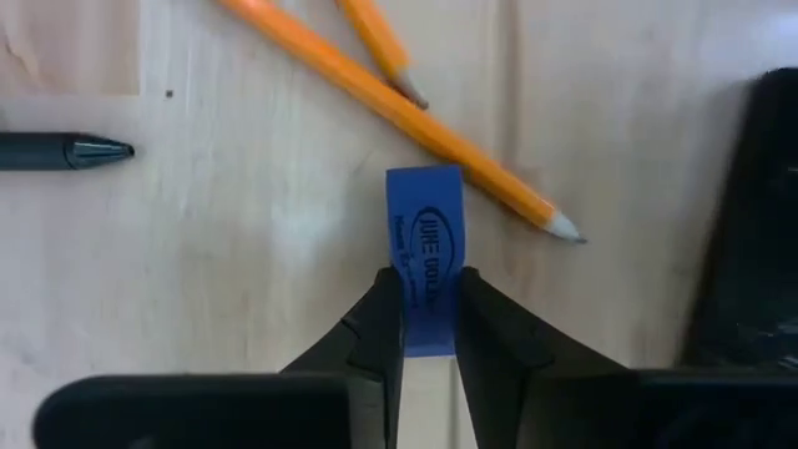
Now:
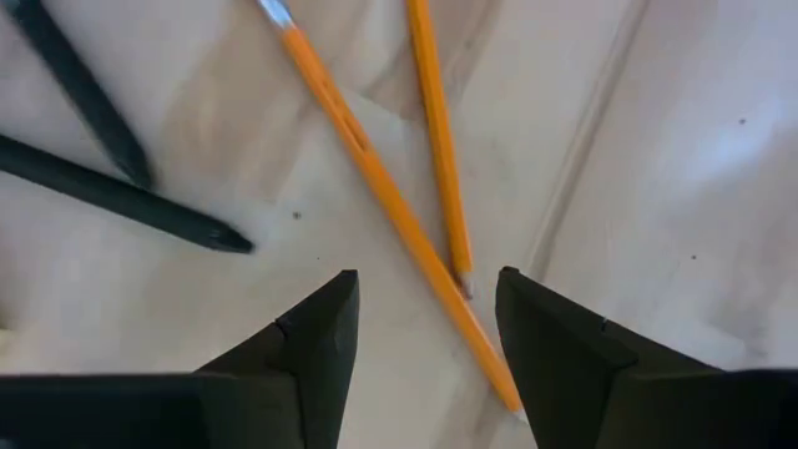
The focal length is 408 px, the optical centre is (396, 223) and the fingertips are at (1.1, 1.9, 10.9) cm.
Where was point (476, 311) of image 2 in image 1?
[443, 118]
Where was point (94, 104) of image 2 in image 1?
out of view
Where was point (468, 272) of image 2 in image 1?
[407, 73]
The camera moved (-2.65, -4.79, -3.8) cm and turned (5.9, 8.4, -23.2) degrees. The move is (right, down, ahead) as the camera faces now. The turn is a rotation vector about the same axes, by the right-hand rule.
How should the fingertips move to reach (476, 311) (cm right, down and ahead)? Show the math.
Same point in image 1: (443, 118)
Lens distortion: small
Corrected for the turn = (443, 118) rotated by (-5.9, -8.4, 23.2) degrees = (412, 176)
Shift in y = 176 - 311 = -135 px
Pixels from centre = 176 - 223 = -47 px
Depth = (focal length * move down - pixels from centre * move ahead) / shift = (408 * (-4.79) - (-47) * (-3.8)) / (-135) = (-1954.32 - 178.6) / (-135) = -2132.92 / (-135) = 15.8 cm
Right of the camera = (x - centre x) * depth / focal length = (476 - 396) * 15.8 / 408 = 3.1 cm
Down from the camera = (y - centre y) * depth / focal length = (311 - 223) * 15.8 / 408 = 3.4 cm
From the fingertips = (right, down, depth) - fingertips = (3.1, 3.4, 15.8) - (1.1, 1.9, 10.9) = (2.0, 1.5, 4.9) cm
Is that point where the fingertips would close? no
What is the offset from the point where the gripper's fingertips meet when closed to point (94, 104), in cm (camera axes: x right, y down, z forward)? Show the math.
Same point in image 1: out of view, so can't triangulate
Estimated depth ≈ 12.3 cm
Right of the camera ≈ -9.3 cm
Down from the camera ≈ -3.7 cm
From the fingertips = (right, down, depth) - fingertips = (-9.3, -3.7, 12.3) - (1.1, 1.9, 10.9) = (-10.4, -5.6, 1.4) cm
Is that point where the fingertips would close? no
